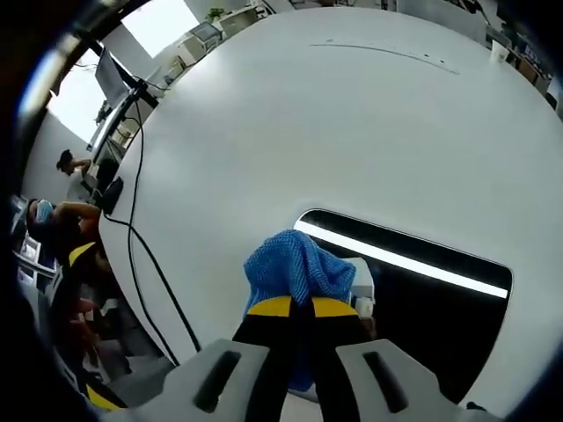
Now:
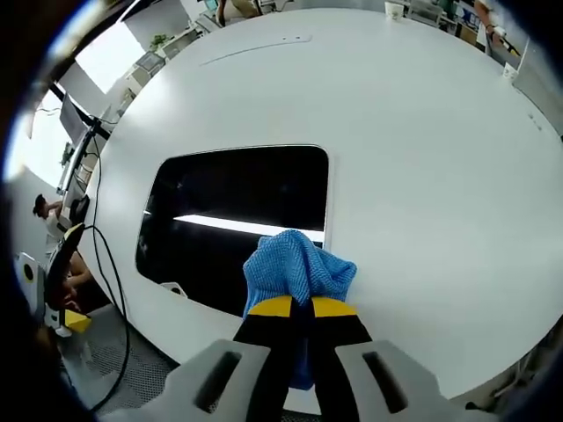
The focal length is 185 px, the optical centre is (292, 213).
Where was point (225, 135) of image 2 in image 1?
[431, 212]
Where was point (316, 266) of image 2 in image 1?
moved
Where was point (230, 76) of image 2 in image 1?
[388, 87]
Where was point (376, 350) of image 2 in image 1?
on the gripper
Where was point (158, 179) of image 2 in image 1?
hidden
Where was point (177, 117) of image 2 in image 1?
[311, 120]
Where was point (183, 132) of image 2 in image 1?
[342, 160]
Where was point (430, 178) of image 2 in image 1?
out of view
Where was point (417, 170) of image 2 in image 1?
out of view
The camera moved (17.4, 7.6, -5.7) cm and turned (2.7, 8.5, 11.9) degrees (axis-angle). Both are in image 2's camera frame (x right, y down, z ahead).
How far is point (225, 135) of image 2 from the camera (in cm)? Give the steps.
Match in image 1: (431, 212)
Lens distortion: too large to triangulate
Estimated depth: about 19.7 cm
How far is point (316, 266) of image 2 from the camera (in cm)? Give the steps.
Match in image 1: it moved, so can't triangulate
Estimated depth: about 10.6 cm
